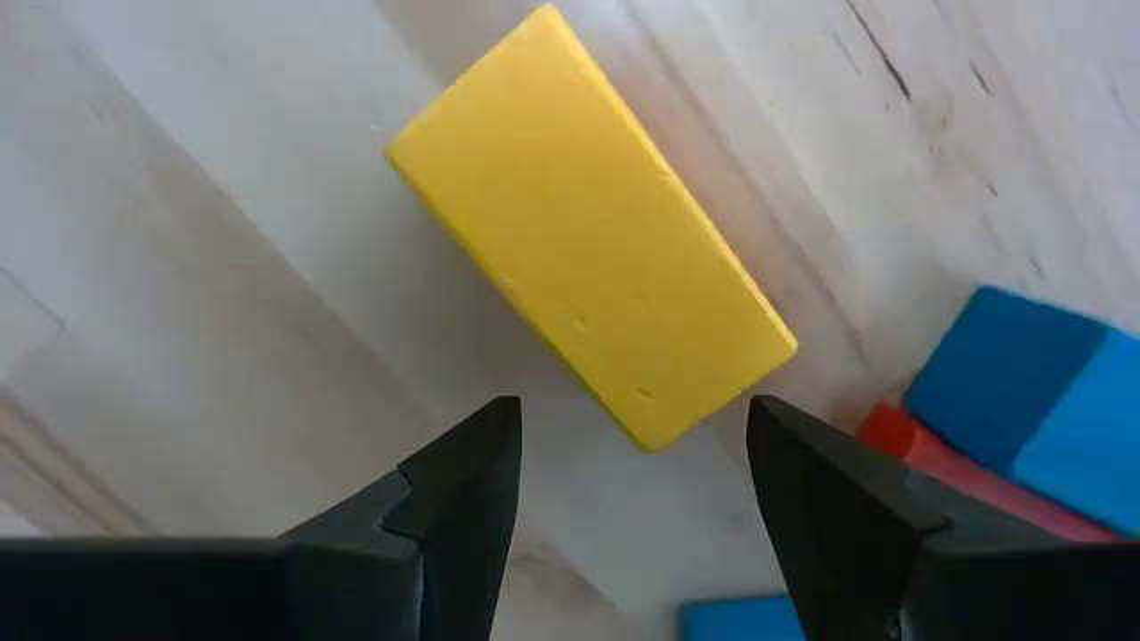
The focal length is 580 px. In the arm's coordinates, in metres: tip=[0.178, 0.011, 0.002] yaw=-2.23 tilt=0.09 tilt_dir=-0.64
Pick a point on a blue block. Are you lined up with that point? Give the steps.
Blue block: at (1023, 390)
Going straight down, the gripper lands at: (629, 399)
Offset right in the image ≈ 0.065 m
Offset up in the image ≈ 0.011 m
Image right, in the arm's axes = (cos(yaw), sin(yaw)) = (cos(-2.23), sin(-2.23)) = (-0.612, -0.790)
Image up, in the arm's axes = (-sin(yaw), cos(yaw)) = (0.790, -0.612)
Move = offset right × image right + offset up × image up = 0.065 × (-0.612, -0.790) + 0.011 × (0.790, -0.612) = (-0.031, -0.058) m
Target = tip + move = (0.178, 0.011) + (-0.031, -0.058) = (0.147, -0.047) m
Distance to move = √((-0.031)² + (-0.058)²) = 0.066 m
Lined up (within 0.02 m)? 0.066 ≥ 0.02, so no
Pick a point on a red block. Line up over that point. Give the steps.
Red block: at (893, 433)
Going straight down, the gripper lands at: (629, 399)
Offset right in the image ≈ 0.051 m
Offset up in the image ≈ -0.002 m
Image right, in the arm's axes = (cos(yaw), sin(yaw)) = (cos(-2.23), sin(-2.23)) = (-0.612, -0.790)
Image up, in the arm's axes = (-sin(yaw), cos(yaw)) = (0.790, -0.612)
Move = offset right × image right + offset up × image up = 0.051 × (-0.612, -0.790) + (-0.002) × (0.790, -0.612) = (-0.033, -0.039) m
Target = tip + move = (0.178, 0.011) + (-0.033, -0.039) = (0.145, -0.028) m
Distance to move = √((-0.033)² + (-0.039)²) = 0.051 m
Lined up before moving (within 0.02 m)? 0.051 ≥ 0.02, so no
